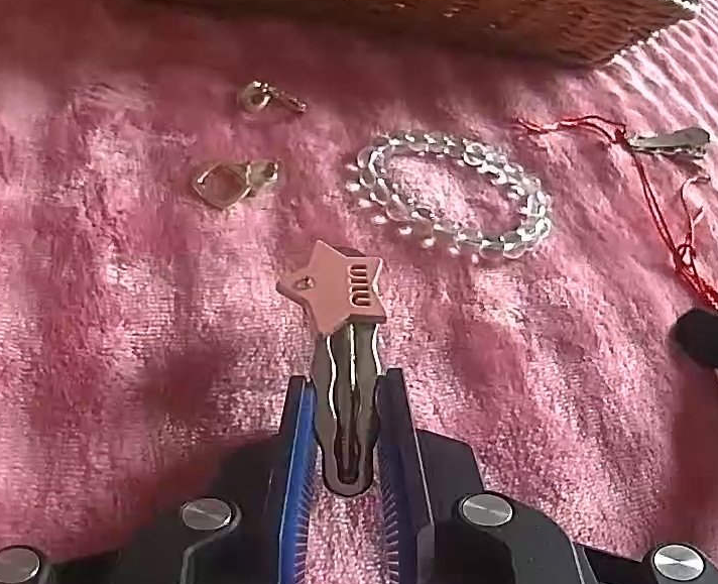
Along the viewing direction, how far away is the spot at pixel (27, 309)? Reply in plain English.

The depth of the spot at pixel (27, 309) is 12.6 cm.

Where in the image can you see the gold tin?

I can't find the gold tin in this picture.

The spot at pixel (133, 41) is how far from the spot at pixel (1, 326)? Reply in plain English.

The 3D distance between the spot at pixel (1, 326) and the spot at pixel (133, 41) comes to 12.3 cm.

